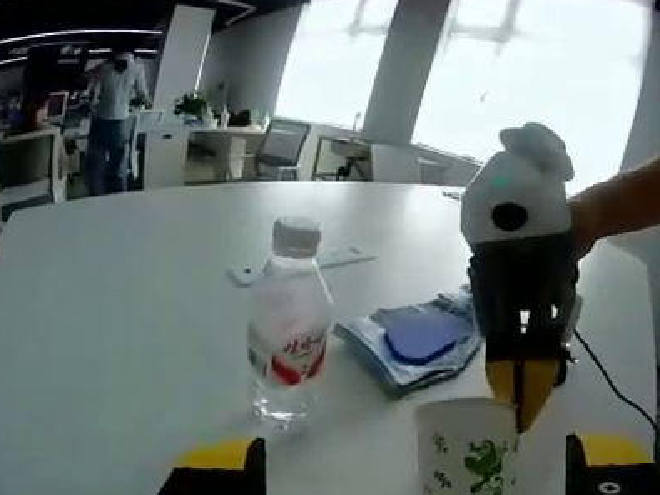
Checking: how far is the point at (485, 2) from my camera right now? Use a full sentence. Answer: The point at (485, 2) is at a depth of 239.0 cm.
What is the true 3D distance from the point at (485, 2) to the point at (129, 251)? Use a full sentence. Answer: The estimated distance from the point at (129, 251) to the point at (485, 2) is 331.2 cm.
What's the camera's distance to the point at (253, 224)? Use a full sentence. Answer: The point at (253, 224) lies at roughly 76.1 cm from the camera.
